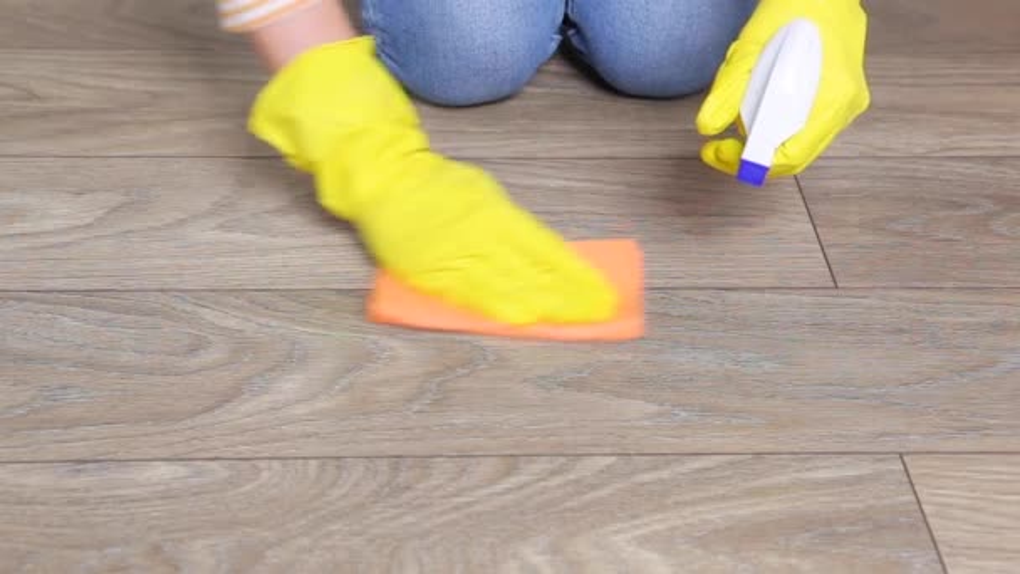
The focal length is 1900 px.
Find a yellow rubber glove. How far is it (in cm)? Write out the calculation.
Location: (418, 195)
Endpoints: (277, 74), (603, 319)
Size in the image = sqrt((603 - 277)^2 + (319 - 74)^2) = 408 px
True size ≈ 27.8 cm
Distance from the camera = focal length * true size / size in the image = 1900 * 27.8 / 408 = 129.5 cm
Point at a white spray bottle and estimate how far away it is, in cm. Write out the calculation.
Location: (779, 96)
Endpoints: (749, 183), (807, 20)
Size in the image = sqrt((807 - 749)^2 + (183 - 20)^2) = 173 px
True size ≈ 11.2 cm
Distance from the camera = focal length * true size / size in the image = 1900 * 11.2 / 173 = 123.0 cm
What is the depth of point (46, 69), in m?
1.53
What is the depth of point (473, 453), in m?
1.17
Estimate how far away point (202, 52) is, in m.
1.56
